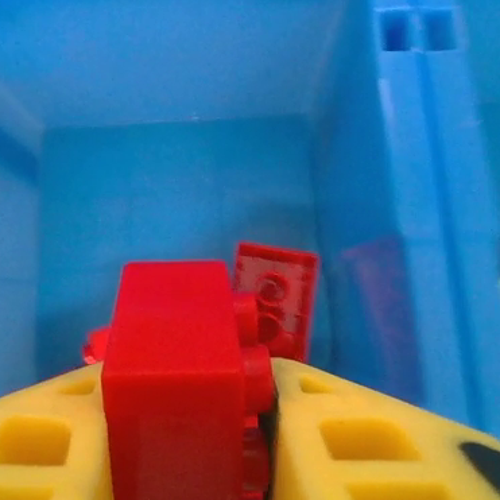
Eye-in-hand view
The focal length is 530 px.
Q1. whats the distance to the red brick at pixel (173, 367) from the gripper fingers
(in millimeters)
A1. about 26 mm

